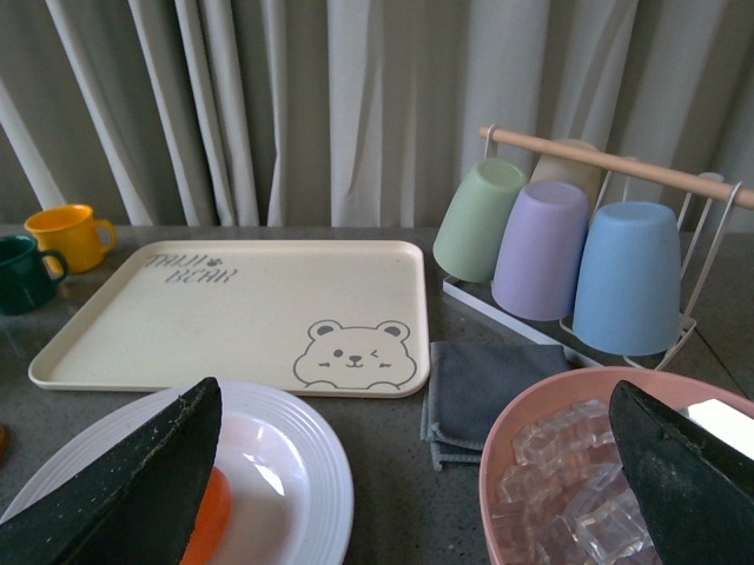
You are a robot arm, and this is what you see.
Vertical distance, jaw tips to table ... 23 centimetres
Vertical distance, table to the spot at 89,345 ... 0 centimetres
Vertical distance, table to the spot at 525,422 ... 8 centimetres
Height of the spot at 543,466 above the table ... 6 centimetres
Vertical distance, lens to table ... 31 centimetres
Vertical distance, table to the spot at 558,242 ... 13 centimetres
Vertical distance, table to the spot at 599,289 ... 10 centimetres
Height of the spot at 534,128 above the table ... 15 centimetres
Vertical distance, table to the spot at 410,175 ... 8 centimetres
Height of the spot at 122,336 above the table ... 0 centimetres
